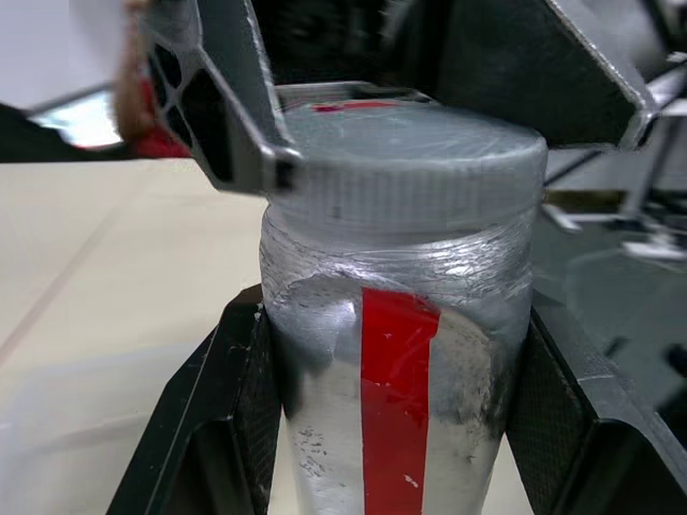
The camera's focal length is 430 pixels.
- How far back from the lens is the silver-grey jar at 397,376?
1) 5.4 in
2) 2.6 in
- 2
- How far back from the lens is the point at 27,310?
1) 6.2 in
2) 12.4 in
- 2
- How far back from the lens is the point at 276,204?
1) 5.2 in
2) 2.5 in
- 2
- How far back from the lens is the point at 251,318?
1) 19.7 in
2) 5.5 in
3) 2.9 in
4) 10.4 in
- 3
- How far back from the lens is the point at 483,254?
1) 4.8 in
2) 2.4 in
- 2
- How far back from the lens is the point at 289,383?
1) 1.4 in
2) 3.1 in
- 2
